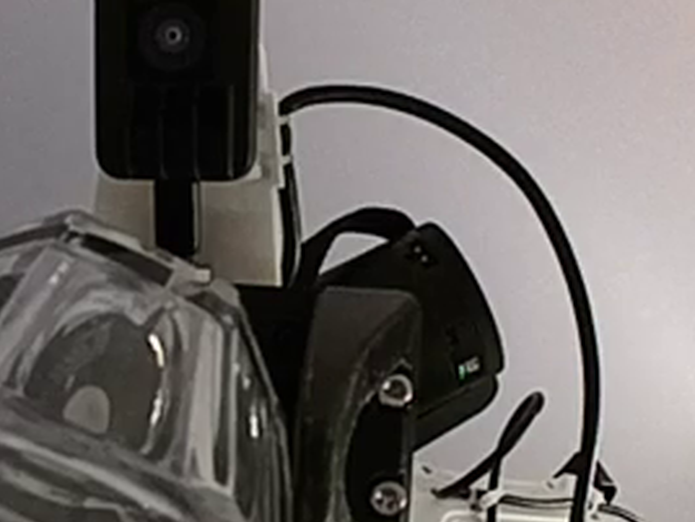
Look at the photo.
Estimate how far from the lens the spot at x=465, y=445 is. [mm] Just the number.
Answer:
711
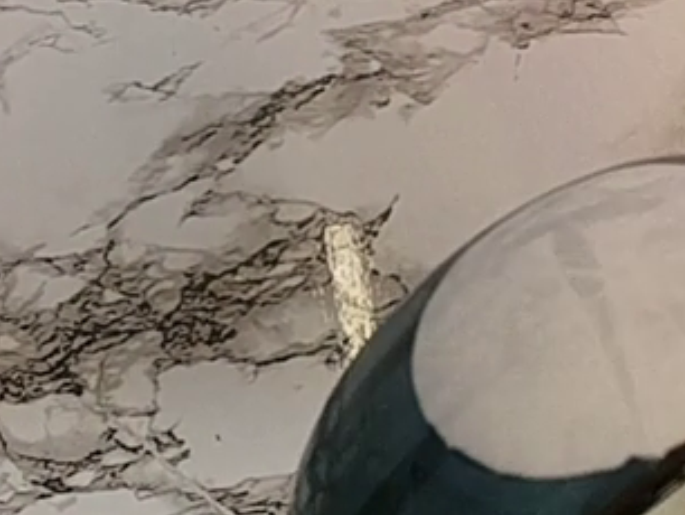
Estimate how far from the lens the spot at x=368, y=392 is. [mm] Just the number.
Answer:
84
